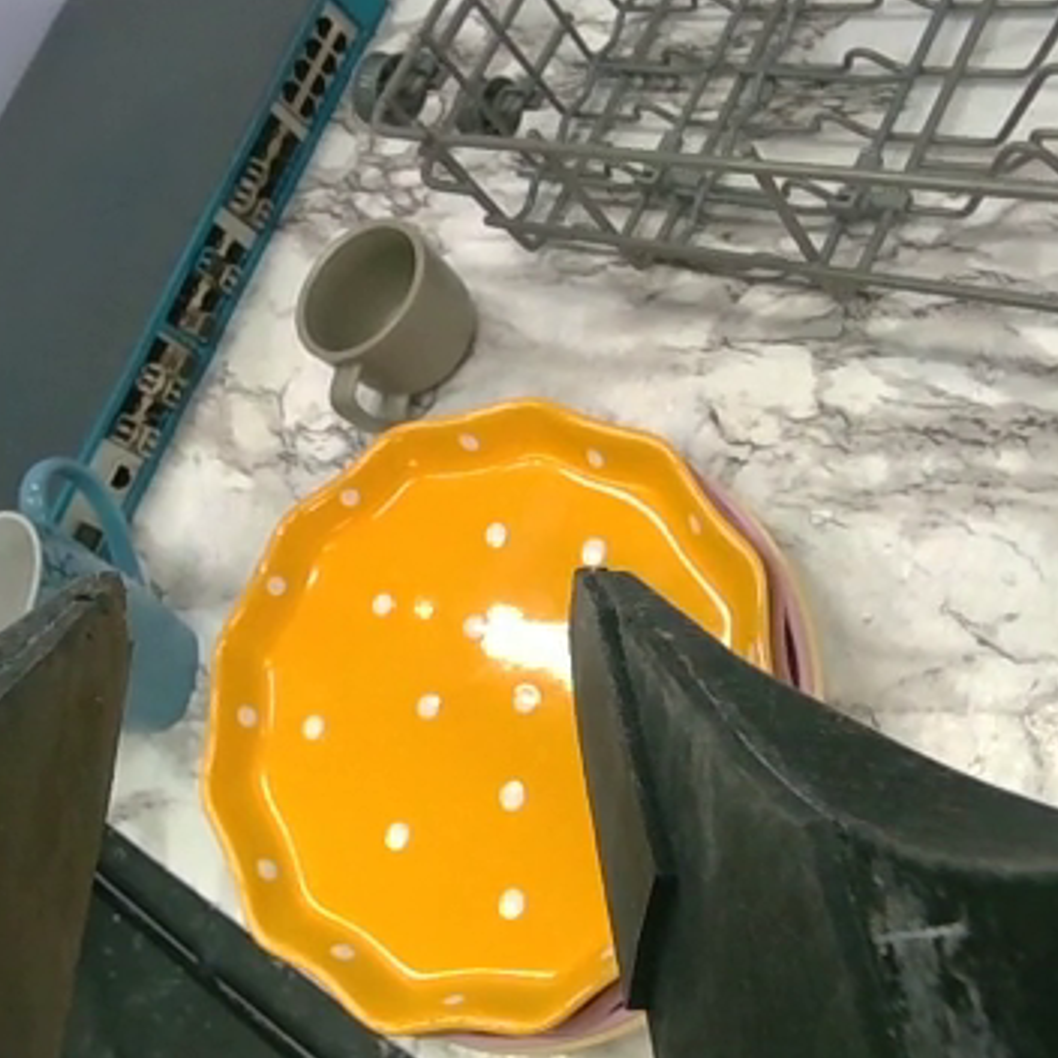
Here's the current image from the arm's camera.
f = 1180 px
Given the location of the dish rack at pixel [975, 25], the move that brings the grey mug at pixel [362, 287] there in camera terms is 22.4 centimetres right, 8.1 centimetres up and 10.1 centimetres back.
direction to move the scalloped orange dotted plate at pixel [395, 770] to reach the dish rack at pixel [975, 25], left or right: right
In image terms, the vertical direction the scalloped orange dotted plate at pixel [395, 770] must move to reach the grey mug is up.
